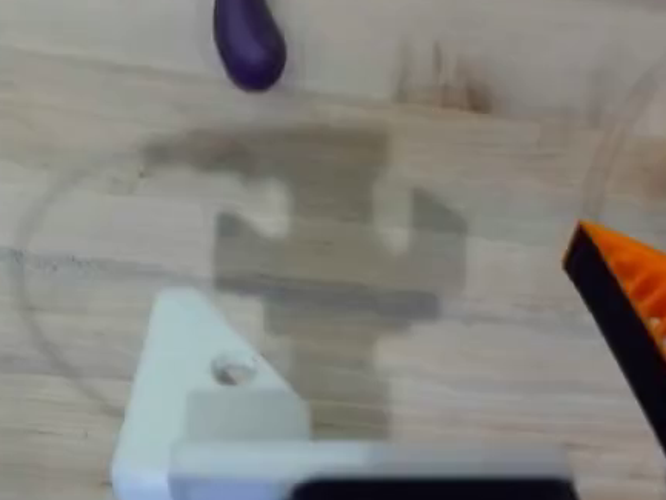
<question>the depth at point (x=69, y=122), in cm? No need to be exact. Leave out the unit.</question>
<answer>40</answer>
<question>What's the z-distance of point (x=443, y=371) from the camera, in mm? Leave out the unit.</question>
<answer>440</answer>
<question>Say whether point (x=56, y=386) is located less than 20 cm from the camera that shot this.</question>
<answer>No.</answer>
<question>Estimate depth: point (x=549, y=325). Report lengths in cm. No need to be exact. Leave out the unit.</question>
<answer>45</answer>
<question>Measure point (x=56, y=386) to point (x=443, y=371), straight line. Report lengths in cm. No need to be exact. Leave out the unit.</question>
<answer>29</answer>
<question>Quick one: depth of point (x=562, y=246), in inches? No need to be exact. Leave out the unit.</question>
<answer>18</answer>
